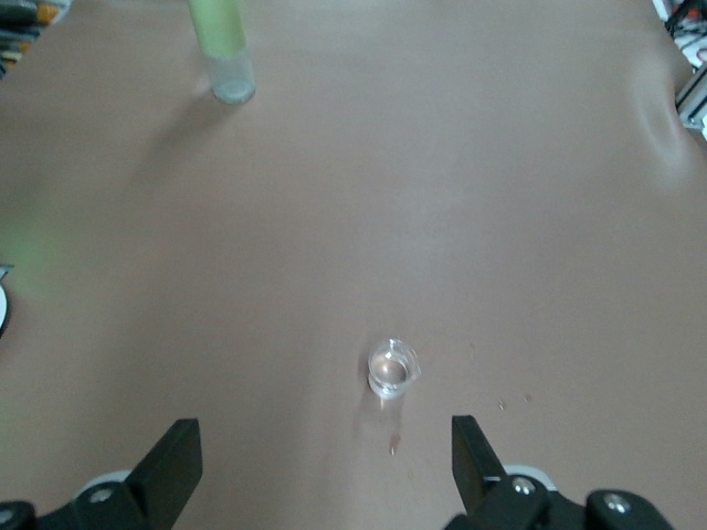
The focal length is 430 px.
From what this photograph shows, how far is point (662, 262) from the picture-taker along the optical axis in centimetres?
57.6

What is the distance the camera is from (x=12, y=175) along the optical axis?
2.057 feet

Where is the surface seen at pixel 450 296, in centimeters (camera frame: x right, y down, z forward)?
(12.0, 3.8, 54.3)

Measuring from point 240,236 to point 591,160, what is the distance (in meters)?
0.552

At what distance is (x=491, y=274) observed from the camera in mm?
562

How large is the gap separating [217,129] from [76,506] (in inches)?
26.29

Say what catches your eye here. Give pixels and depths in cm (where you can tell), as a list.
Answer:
- small clear glass [392,368]
- tall yellow-green bottle [222,46]: 63.3 cm

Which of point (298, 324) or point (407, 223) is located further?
point (407, 223)

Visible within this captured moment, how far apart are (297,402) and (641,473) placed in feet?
1.218

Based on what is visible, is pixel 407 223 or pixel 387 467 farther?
pixel 407 223

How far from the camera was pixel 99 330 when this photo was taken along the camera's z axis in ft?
1.673

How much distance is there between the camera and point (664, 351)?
0.512 meters

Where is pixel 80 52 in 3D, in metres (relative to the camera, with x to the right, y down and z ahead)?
(-0.508, -0.395, 0.779)

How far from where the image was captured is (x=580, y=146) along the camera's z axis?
0.686 m

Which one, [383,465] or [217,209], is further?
[217,209]

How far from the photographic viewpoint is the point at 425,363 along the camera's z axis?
1.638 feet

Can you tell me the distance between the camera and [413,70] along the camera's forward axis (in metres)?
0.778

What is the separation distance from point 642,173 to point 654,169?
0.079 feet
